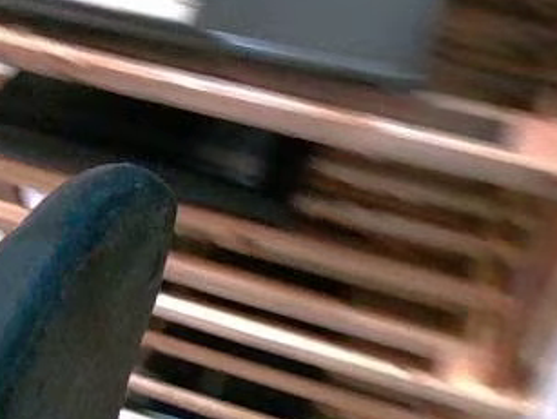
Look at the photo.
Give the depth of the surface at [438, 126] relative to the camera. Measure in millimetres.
311

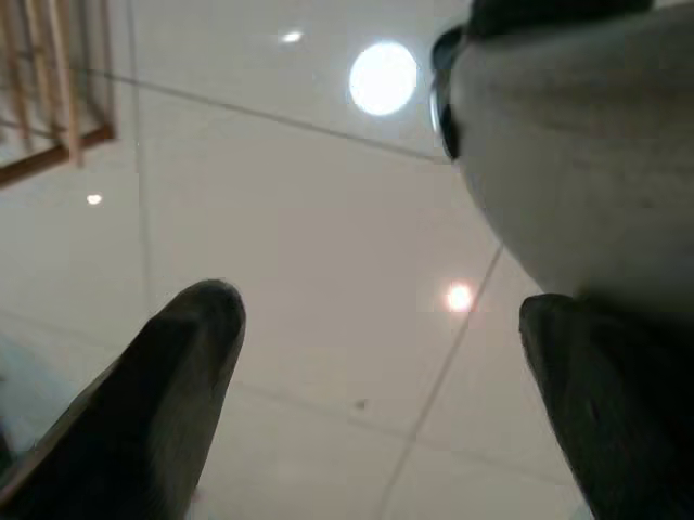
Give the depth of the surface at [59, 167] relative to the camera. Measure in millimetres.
701

